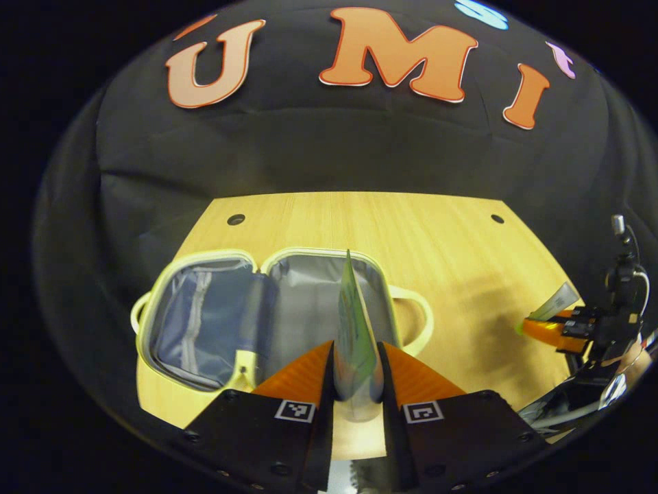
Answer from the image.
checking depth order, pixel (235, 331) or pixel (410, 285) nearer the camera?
pixel (235, 331)

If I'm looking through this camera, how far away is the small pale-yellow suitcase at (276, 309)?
roughly 37.1 cm

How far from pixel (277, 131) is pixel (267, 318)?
roughly 50.0 cm

